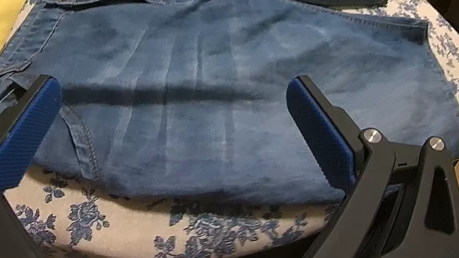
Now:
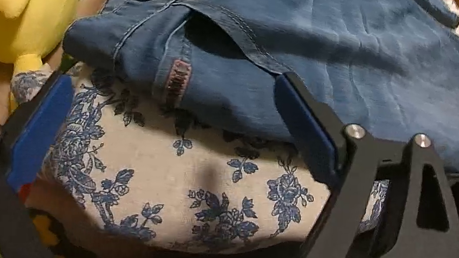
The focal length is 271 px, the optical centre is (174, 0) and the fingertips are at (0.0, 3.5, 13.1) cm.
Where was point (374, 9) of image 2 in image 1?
[217, 33]
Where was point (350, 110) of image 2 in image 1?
[141, 151]
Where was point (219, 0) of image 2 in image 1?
[41, 69]
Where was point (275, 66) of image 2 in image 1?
[70, 117]
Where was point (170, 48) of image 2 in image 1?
out of view
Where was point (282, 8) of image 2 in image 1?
[91, 64]
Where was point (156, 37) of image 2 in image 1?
out of view
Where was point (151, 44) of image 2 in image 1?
out of view
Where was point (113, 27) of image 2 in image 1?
out of view
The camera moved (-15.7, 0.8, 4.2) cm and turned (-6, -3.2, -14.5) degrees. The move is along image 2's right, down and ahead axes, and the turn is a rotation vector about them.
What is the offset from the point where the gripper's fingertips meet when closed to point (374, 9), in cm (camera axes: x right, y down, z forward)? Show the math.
In image 1: (217, 33)
Lens distortion: too large to triangulate
Estimated depth ≈ 22.6 cm
Right of the camera ≈ 20.8 cm
Down from the camera ≈ 0.9 cm
Offset = (right, down, depth) - fingertips = (20.8, 0.9, 22.6) - (0.0, 3.5, 13.1) = (20.8, -2.6, 9.5) cm
If I closed now, would that point be between the fingertips? no
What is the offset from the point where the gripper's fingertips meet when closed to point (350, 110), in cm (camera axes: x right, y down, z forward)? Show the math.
In image 1: (141, 151)
Lens distortion: too large to triangulate
Estimated depth ≈ 14.3 cm
Right of the camera ≈ 11.9 cm
Down from the camera ≈ 7.4 cm
Offset = (right, down, depth) - fingertips = (11.9, 7.4, 14.3) - (0.0, 3.5, 13.1) = (11.9, 3.9, 1.2) cm
If I closed now, would that point be between the fingertips? no
